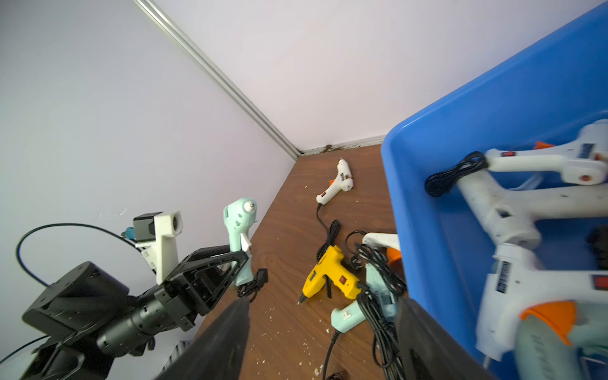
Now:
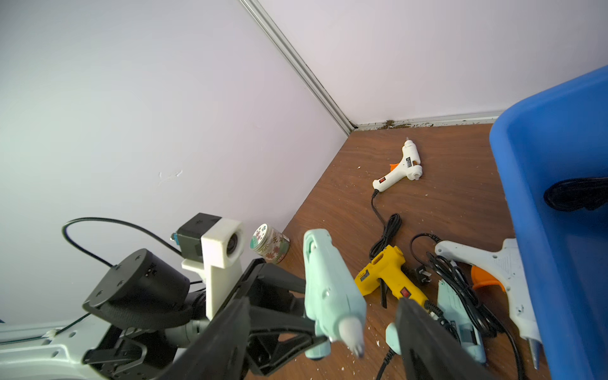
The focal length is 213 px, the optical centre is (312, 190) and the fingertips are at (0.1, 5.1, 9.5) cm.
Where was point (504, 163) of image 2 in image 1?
[389, 168]
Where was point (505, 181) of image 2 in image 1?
[388, 179]
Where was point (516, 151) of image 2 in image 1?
[396, 158]
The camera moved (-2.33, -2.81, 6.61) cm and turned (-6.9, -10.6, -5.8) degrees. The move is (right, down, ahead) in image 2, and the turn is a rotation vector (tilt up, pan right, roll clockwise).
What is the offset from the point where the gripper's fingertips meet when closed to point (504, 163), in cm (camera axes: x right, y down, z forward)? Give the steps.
Same point in image 1: (389, 168)
Lens distortion: small
With the camera's turn undone = (389, 168) rotated by (6.9, 10.6, 5.8) degrees = (443, 149)
Shift in x = 443 - 504 = -61 px
Pixels from centre = 443 - 312 = 131 px
Depth = (focal length × move right - pixels from centre × move ahead) / shift = (213 × (-2.33) - 131 × 6.61) / (-61) = (-496.29 - 865.91) / (-61) = -1362.2 / (-61) = 22.3 cm
Right of the camera = (x - centre x) × depth / focal length = (504 - 312) × 22.3 / 213 = 20.1 cm
Down from the camera = (y - centre y) × depth / focal length = (163 - 190) × 22.3 / 213 = -2.8 cm
From the fingertips = (right, down, depth) - fingertips = (20.1, -2.8, 22.3) - (0.1, 5.1, 9.5) = (20.0, -7.9, 12.8) cm
Between the fingers? no
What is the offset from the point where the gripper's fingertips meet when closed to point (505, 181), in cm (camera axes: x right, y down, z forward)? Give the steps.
Same point in image 1: (388, 179)
Lens distortion: small
With the camera's turn undone = (388, 179) rotated by (6.9, 10.6, 5.8) degrees = (440, 161)
Shift in x = 440 - 505 = -65 px
Pixels from centre = 440 - 312 = 128 px
Depth = (focal length × move right - pixels from centre × move ahead) / shift = (213 × (-2.33) - 128 × 6.61) / (-65) = (-496.29 - 846.08) / (-65) = -1342.37 / (-65) = 20.7 cm
Right of the camera = (x - centre x) × depth / focal length = (505 - 312) × 20.7 / 213 = 18.8 cm
Down from the camera = (y - centre y) × depth / focal length = (181 - 190) × 20.7 / 213 = -0.9 cm
From the fingertips = (right, down, depth) - fingertips = (18.8, -0.9, 20.7) - (0.1, 5.1, 9.5) = (18.7, -6.0, 11.2) cm
Between the fingers? no
